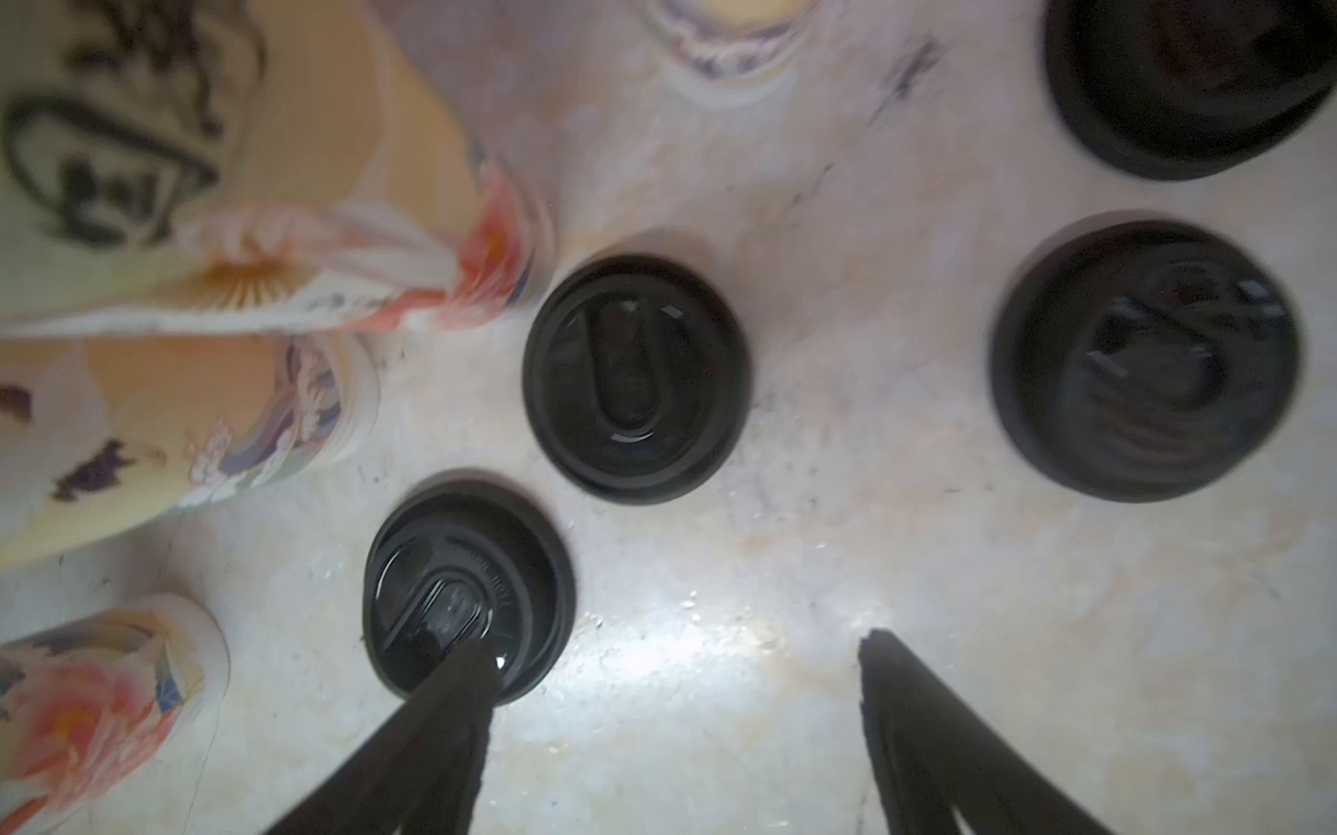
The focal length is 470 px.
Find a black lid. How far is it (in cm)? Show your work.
Pixel: (470, 593)
Opposite edges: (363, 581), (575, 596)
Size in pixels = √((575 − 363)² + (596 − 581)²) = 213 px
Physical size ≈ 8.7 cm
Distance from the camera = focal length × physical size ÷ size in pixels = 470 × 8.7 ÷ 213 = 19.2 cm
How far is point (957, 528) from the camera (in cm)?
18.0
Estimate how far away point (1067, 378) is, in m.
0.155
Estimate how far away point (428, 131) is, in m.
0.097
